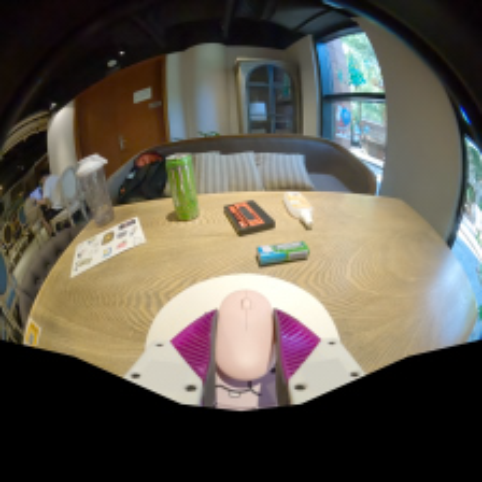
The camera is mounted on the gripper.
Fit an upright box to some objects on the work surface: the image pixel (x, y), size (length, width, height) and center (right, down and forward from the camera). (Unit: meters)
blue green gum pack: [267, 254]; [0.087, 0.027, 0.022]; [0.068, 0.022, 0.298] m

